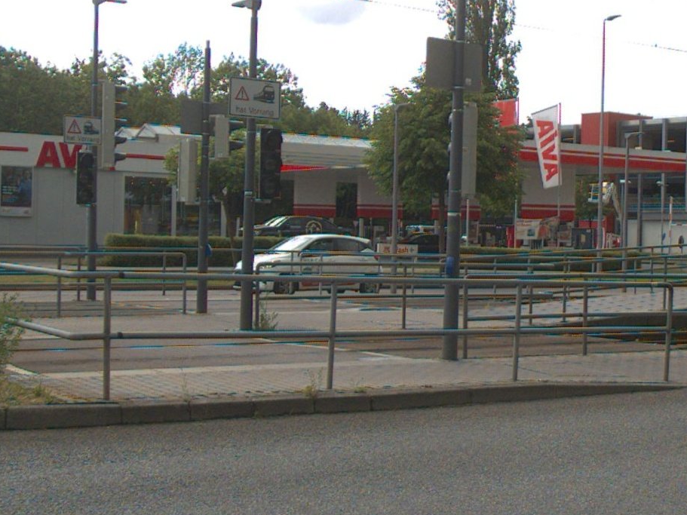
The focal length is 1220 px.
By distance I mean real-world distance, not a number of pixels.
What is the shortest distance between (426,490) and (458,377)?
13.3 feet

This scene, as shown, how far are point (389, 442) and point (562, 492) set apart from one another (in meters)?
1.75

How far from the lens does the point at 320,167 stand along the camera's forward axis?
72.2 metres

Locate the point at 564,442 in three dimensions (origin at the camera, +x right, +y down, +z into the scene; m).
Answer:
(1.59, 1.27, 8.72)

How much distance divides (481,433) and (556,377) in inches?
107

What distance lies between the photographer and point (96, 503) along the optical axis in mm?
6643

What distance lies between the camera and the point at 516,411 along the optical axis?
9.97 metres

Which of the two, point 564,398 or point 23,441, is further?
point 564,398

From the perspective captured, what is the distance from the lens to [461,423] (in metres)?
9.44

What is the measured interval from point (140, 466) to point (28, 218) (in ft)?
135

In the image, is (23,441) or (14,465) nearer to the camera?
(14,465)

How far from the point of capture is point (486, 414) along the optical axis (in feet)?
32.3

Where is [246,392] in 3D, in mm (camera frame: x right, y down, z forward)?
(-766, 1026, 9866)

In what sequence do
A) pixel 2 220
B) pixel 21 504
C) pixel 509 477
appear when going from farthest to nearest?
pixel 2 220 > pixel 509 477 > pixel 21 504

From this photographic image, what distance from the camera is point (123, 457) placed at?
791 cm

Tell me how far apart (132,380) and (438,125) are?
106 ft

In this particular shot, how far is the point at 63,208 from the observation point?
4812 cm

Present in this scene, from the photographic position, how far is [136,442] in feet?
27.3

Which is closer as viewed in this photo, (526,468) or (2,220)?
(526,468)

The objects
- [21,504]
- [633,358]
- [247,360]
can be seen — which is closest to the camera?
[21,504]

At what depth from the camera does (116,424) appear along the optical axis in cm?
878

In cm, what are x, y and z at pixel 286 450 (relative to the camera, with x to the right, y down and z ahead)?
(-37, 121, 813)

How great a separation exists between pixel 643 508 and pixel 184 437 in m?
3.36
